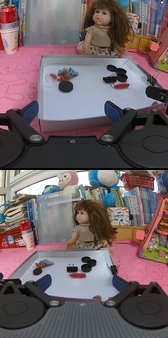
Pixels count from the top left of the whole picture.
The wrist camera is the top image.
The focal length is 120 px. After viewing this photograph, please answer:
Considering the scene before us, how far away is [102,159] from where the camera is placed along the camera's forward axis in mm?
49

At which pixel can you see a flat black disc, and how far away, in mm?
[65, 86], 273 mm

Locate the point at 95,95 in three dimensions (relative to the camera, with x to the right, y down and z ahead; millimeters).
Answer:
(27, 26, 274)

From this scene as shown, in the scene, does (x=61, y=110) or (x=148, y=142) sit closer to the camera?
(x=148, y=142)

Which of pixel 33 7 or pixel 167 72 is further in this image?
pixel 167 72

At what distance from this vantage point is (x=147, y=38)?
1.836 ft

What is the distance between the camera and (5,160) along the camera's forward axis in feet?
0.126

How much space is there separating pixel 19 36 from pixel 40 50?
0.383 ft

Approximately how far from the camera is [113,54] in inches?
17.96

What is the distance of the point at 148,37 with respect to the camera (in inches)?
22.06

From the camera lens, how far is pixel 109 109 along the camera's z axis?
12.5cm

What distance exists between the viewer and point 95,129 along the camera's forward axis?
0.202 m

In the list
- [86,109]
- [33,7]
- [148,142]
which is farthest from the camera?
[33,7]

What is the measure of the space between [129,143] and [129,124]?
0.93 inches

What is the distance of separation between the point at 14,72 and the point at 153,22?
72.3 centimetres

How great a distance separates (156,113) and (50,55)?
12.58 inches

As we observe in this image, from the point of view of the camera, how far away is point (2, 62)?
1.103 feet

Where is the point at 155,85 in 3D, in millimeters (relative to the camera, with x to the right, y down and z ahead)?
(205, 9, 305)
